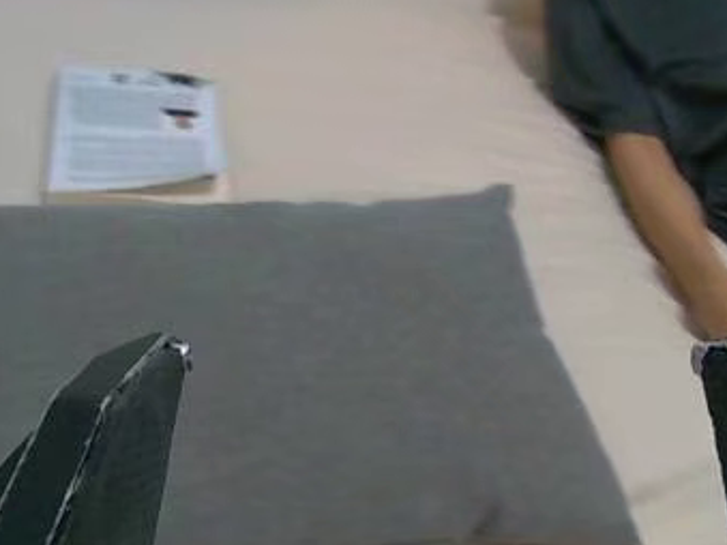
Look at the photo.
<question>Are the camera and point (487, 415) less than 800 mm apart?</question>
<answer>Yes</answer>
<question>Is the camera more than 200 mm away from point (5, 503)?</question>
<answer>No</answer>
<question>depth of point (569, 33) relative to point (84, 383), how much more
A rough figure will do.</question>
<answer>900 mm</answer>
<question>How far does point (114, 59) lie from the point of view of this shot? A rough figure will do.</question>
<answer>861 mm</answer>
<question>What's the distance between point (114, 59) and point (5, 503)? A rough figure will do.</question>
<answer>845 mm</answer>
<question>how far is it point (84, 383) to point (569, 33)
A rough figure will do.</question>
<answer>981 mm</answer>
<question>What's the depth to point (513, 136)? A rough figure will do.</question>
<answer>945 mm</answer>
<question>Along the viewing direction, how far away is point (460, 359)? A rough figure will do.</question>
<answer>523 mm</answer>
